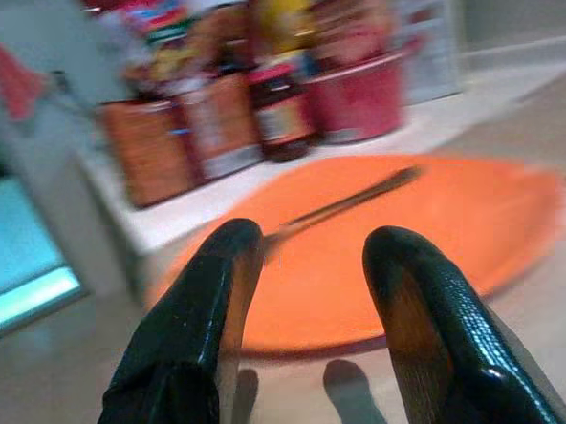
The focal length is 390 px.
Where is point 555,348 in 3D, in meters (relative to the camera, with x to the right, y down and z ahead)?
(0.096, 0.048, 0.134)

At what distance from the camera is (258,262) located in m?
0.107

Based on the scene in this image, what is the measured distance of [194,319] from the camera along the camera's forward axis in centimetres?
6.3

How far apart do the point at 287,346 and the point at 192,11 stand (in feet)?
1.254

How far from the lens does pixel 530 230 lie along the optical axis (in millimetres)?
182

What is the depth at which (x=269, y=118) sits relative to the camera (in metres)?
0.440

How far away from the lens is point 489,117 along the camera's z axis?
394 millimetres

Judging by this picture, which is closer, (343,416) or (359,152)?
(343,416)

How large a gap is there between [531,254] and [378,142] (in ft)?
0.918

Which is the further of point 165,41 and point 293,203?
point 165,41

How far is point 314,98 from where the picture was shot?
0.446 metres

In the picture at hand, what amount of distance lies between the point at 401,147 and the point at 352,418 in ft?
1.019

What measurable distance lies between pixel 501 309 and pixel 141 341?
5.79 inches

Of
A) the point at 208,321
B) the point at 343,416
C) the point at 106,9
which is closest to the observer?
the point at 208,321

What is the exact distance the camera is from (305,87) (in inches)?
17.48

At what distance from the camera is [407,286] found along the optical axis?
7.8 cm

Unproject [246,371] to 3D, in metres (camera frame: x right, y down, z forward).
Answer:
(-0.016, 0.068, 0.163)
